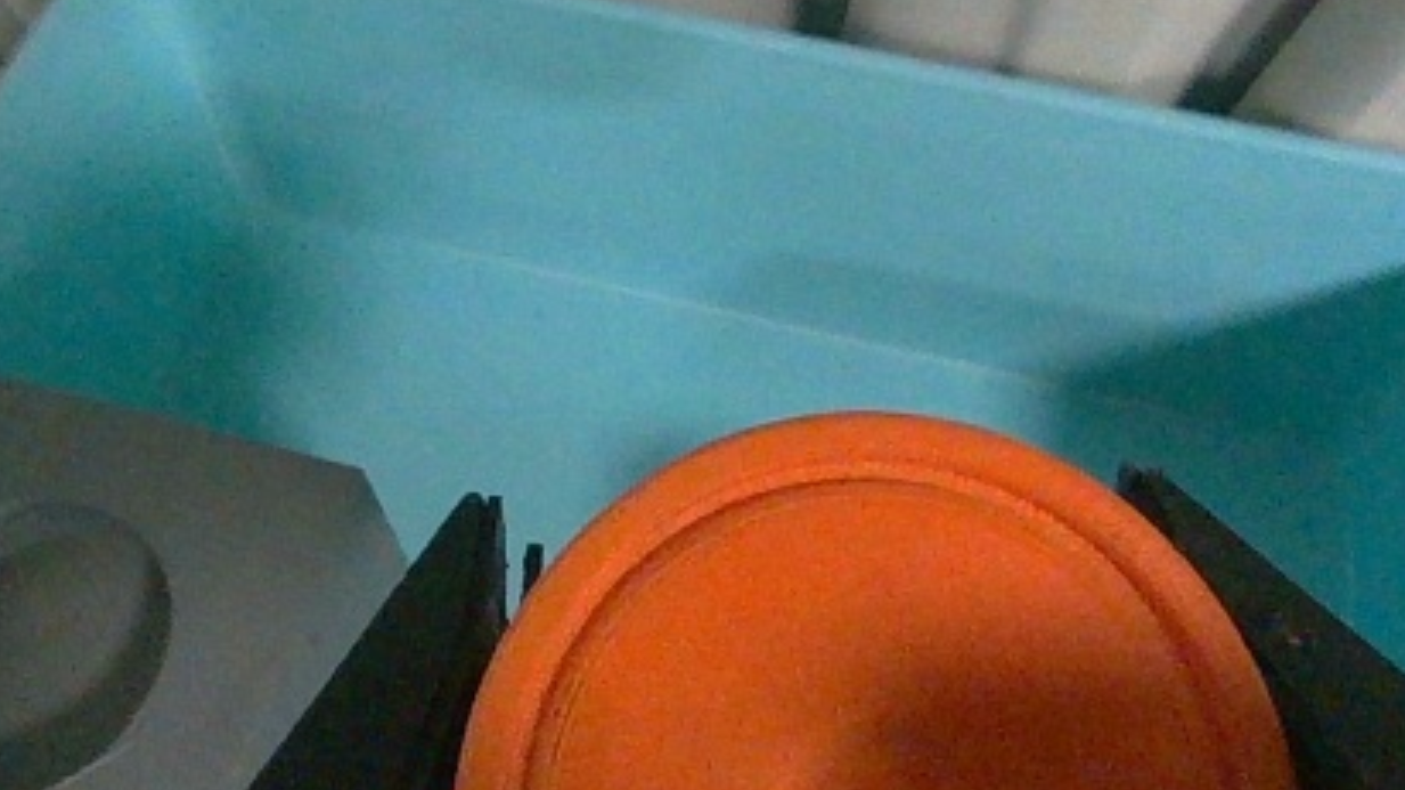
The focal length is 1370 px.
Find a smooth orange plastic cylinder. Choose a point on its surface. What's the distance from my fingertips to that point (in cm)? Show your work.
Where the fingertips would meet: at (751, 517), depth ≈ 10.0 cm
Smooth orange plastic cylinder: at (880, 736), depth ≈ 7.7 cm
Forward = object depth - fingertip depth = 7.7 - 10.0 = -2.3 cm
Right of the fingertips ≈ 0.6 cm
Down from the fingertips ≈ 0.7 cm
Straight-line distance = sqrt(forward^2 + right^2 + down^2) = sqrt((-2.3)^2 + 0.6^2 + 0.7^2) = 2.5 cm
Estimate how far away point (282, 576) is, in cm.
24.3
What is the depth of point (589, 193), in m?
0.34
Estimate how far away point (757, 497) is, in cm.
8.0
